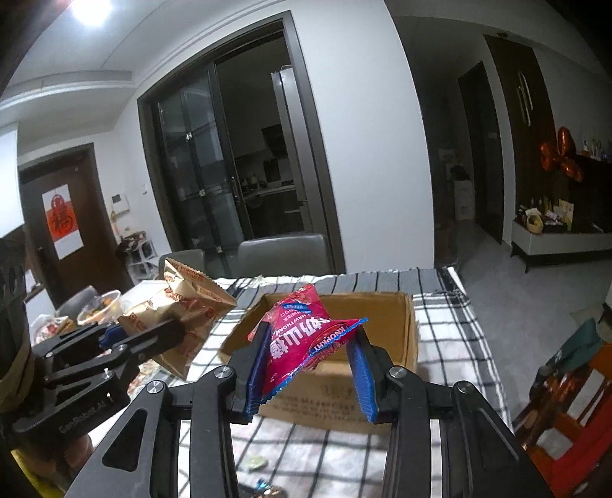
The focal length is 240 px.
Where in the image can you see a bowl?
(101, 306)

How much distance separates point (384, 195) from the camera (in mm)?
1287

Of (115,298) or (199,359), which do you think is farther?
(115,298)

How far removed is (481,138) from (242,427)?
3.35 m

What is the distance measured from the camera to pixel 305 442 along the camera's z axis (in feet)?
0.88

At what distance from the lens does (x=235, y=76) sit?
2.17 m

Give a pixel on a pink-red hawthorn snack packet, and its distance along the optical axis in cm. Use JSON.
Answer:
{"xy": [302, 341], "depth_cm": 10.8}

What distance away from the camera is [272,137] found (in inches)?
131.15

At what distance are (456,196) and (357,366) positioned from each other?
3517 mm

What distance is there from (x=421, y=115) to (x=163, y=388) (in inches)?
56.87

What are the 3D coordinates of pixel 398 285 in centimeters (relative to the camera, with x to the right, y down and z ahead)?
(23.6, 5.8, 59.7)

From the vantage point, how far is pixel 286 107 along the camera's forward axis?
140.7cm

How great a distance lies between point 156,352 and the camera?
0.11 meters

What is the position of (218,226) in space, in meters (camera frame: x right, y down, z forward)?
(-0.761, -0.312, 1.843)

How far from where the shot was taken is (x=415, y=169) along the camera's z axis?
3.818ft

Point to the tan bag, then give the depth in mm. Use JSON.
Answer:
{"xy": [184, 302], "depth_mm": 143}

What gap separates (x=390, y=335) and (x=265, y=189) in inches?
145.29

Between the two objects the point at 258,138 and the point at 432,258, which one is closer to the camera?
the point at 432,258

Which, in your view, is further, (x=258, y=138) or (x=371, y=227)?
(x=258, y=138)

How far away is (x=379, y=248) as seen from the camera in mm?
1443
